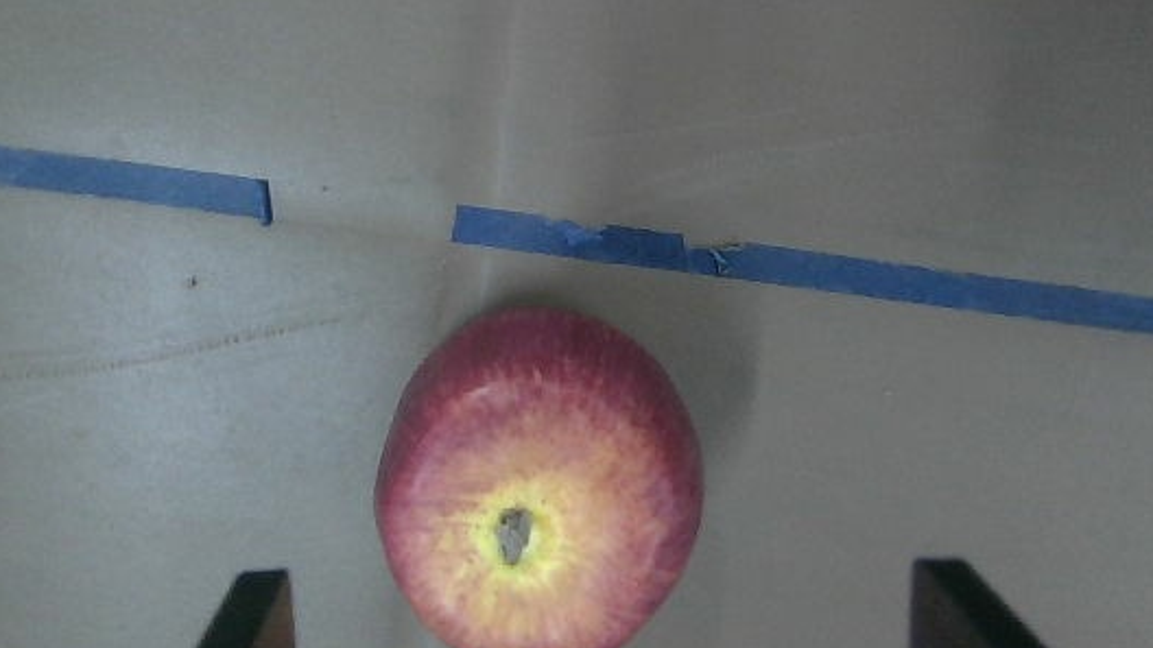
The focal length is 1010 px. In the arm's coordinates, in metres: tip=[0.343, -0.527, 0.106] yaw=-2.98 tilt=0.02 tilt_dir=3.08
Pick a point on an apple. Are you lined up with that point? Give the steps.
Apple: pixel (538, 487)
Where the gripper would land: (577, 487)
Gap right in the image ≈ -0.008 m
Gap up in the image ≈ -0.001 m
Image right, in the arm's axes = (cos(yaw), sin(yaw)) = (cos(-2.98), sin(-2.98)) = (-0.987, -0.161)
Image up, in the arm's axes = (-sin(yaw), cos(yaw)) = (0.161, -0.987)
Move = gap right · image right + gap up · image up = -0.008 · (-0.987, -0.161) + (-0.001) · (0.161, -0.987) = (0.008, 0.002) m
New position = tip + move = (0.343, -0.527) + (0.008, 0.002) = (0.351, -0.525) m
Length of the move = √(0.008² + 0.002²) = 0.008 m
Lined up (within 0.02 m)? 0.008 < 0.02, so yes
